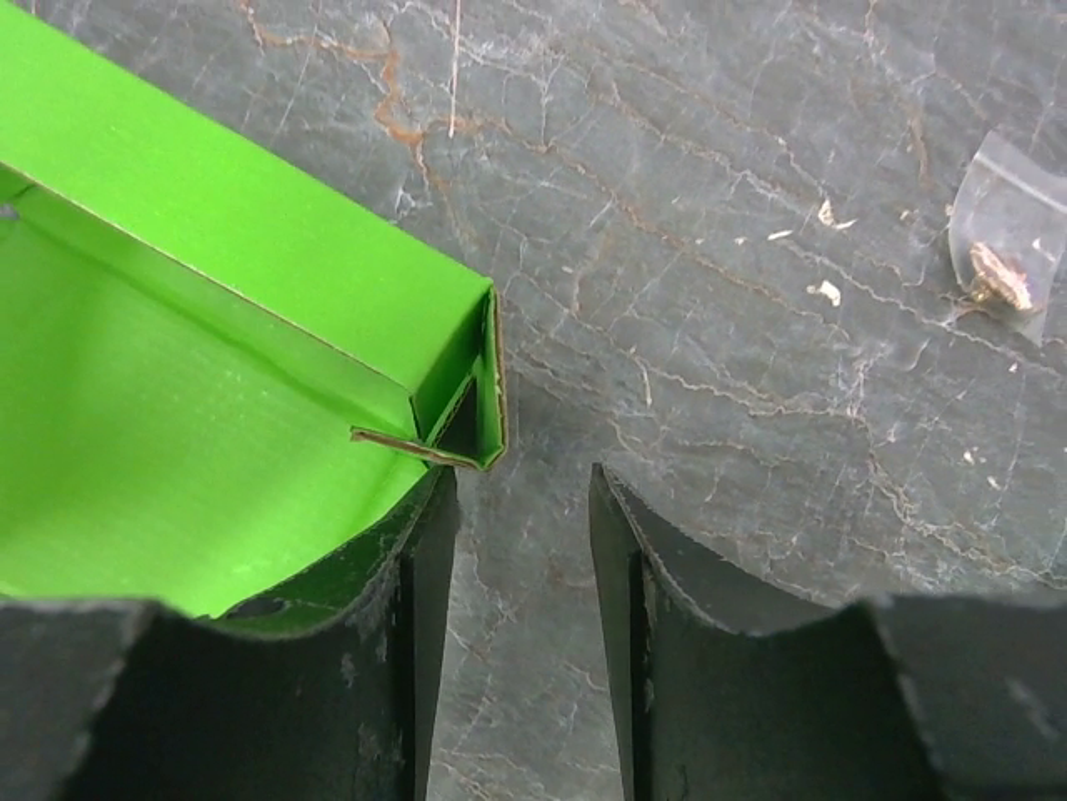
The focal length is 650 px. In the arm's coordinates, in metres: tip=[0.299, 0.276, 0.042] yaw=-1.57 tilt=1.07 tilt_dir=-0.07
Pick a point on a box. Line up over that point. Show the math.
Box: pixel (242, 362)
Going straight down, the gripper lands at: (508, 488)
Error right in the picture: about -0.070 m
Error up in the picture: about 0.033 m
Picture right, in the arm's axes = (cos(yaw), sin(yaw)) = (cos(-1.57), sin(-1.57)) = (0.001, -1.000)
Picture up, in the arm's axes = (-sin(yaw), cos(yaw)) = (1.000, 0.001)
Move = error right * picture right + error up * picture up = -0.070 * (0.001, -1.000) + 0.033 * (1.000, 0.001) = (0.033, 0.070) m
New position = tip + move = (0.299, 0.276) + (0.033, 0.070) = (0.332, 0.346) m
Length of the move = sqrt(0.033^2 + 0.070^2) = 0.077 m
Lined up to begin with (within 0.02 m)? 0.077 >= 0.02, so no
